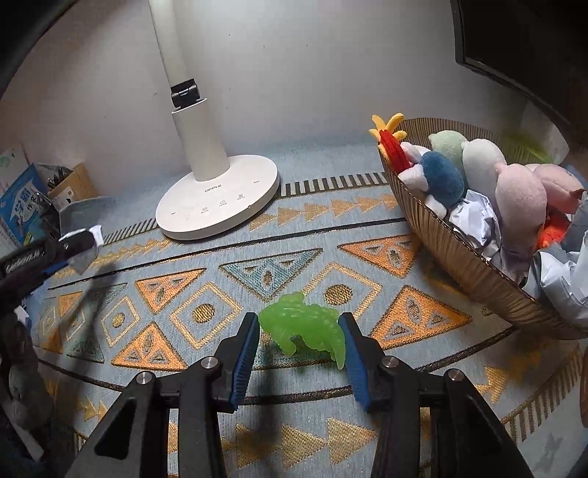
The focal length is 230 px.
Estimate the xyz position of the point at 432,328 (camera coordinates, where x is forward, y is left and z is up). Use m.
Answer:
(0.127, -0.091, -0.046)

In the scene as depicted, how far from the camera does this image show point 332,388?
116mm

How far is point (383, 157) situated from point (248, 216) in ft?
0.447

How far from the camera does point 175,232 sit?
0.206 meters

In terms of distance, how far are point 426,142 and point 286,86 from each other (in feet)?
0.650

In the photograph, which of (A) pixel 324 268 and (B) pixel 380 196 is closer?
(A) pixel 324 268

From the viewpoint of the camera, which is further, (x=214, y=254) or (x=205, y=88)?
(x=205, y=88)

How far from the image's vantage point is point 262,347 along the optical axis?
0.138 metres

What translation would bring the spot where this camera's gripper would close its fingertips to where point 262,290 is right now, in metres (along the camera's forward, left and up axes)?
(0.038, 0.027, 0.014)

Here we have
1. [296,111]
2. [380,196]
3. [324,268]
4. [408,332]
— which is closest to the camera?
[408,332]

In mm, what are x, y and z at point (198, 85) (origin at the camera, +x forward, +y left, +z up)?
(226, 138, 246)

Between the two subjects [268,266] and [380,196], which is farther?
[380,196]

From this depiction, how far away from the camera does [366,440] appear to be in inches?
3.60

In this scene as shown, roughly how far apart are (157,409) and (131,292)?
0.584 ft

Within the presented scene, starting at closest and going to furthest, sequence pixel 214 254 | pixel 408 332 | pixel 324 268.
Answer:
1. pixel 408 332
2. pixel 324 268
3. pixel 214 254

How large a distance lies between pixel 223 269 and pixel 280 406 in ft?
0.388

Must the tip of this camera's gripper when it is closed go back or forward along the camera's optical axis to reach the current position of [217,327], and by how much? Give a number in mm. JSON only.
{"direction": "forward", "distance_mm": 22}

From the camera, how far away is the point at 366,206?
0.698 ft

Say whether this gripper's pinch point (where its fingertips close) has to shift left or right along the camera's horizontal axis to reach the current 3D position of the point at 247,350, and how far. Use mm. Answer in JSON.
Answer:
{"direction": "left", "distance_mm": 22}

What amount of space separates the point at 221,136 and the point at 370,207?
242mm

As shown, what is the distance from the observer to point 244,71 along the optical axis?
22.2 cm

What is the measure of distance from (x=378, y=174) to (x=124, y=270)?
321 mm

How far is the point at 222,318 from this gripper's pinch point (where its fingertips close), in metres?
0.062

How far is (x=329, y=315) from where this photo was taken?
106 mm

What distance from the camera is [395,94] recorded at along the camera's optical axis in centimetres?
25.2

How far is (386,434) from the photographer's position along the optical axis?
0.148 ft

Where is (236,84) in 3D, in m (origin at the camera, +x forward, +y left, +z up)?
(0.236, 0.083, 0.243)
